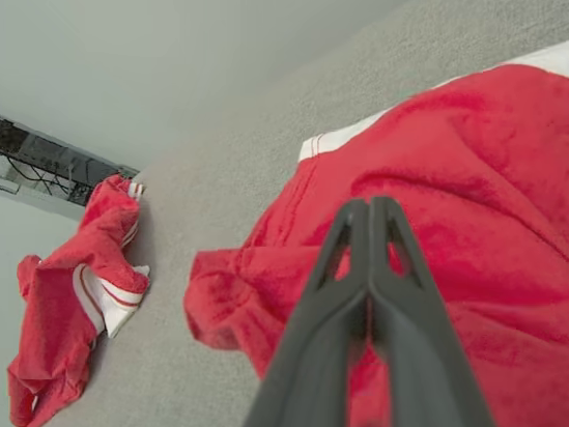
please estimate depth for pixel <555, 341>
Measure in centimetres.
About 13.4 centimetres.
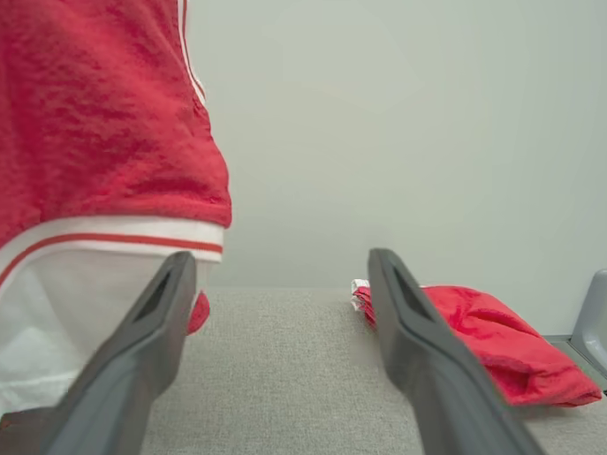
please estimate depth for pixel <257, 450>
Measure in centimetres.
About 28.3 centimetres.
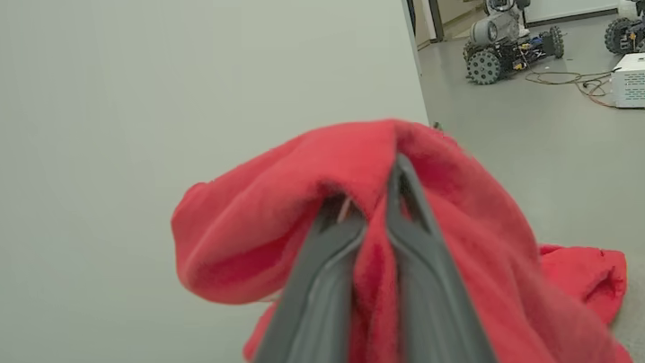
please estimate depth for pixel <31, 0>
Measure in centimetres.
About 47.7 centimetres.
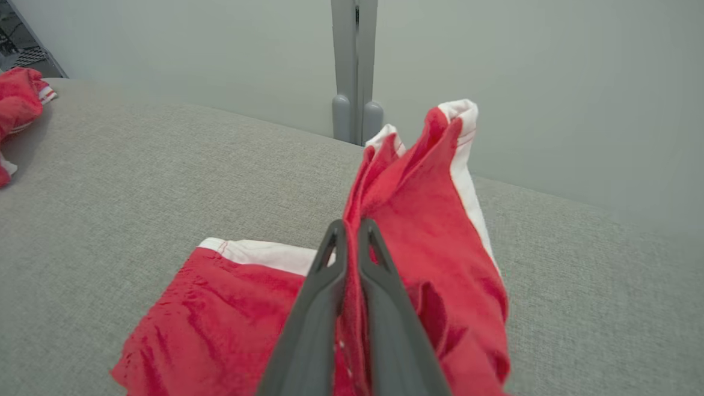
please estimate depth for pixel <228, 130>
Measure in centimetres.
About 33.3 centimetres.
